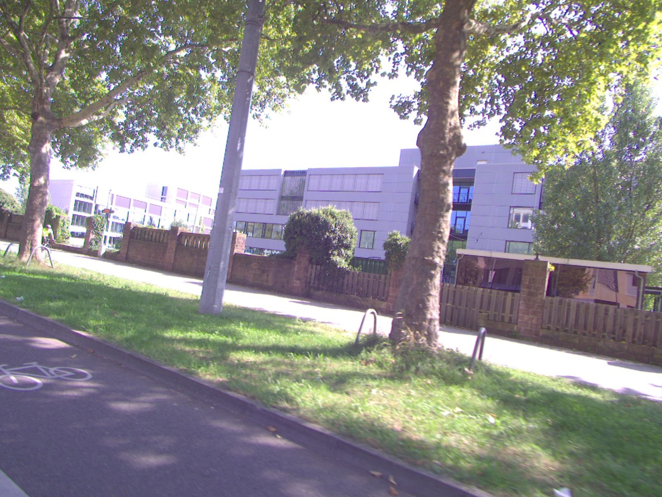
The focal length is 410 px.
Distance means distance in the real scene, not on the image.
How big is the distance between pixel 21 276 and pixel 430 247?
34.9 ft

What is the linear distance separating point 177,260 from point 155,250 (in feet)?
7.05

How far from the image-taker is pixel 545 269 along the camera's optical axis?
1324 centimetres

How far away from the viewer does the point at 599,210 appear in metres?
21.9

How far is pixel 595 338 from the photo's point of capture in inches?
484

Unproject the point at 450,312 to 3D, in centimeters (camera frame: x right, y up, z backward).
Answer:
(429, -220, -1470)

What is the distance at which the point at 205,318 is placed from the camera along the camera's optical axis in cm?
866

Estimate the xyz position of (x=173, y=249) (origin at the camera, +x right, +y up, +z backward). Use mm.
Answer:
(-9056, -87, -23316)

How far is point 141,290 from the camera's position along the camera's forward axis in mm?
11833

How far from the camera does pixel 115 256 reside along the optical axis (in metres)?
26.2

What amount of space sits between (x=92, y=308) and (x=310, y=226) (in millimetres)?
11442

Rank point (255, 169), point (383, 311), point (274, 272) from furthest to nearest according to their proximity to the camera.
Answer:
point (255, 169), point (274, 272), point (383, 311)

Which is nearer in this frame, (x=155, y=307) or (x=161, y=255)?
(x=155, y=307)

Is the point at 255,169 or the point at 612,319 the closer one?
the point at 612,319

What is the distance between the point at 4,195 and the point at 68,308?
138 feet

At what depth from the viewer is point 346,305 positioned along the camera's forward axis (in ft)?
55.2

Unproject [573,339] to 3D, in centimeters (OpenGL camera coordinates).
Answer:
(746, -269, -1257)

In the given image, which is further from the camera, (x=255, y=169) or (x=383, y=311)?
(x=255, y=169)

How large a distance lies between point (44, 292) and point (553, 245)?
25150 millimetres

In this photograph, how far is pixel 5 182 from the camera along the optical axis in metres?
36.4

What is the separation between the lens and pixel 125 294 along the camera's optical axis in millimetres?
10537

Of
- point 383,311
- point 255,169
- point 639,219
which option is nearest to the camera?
point 383,311

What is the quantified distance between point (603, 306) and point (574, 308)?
756mm
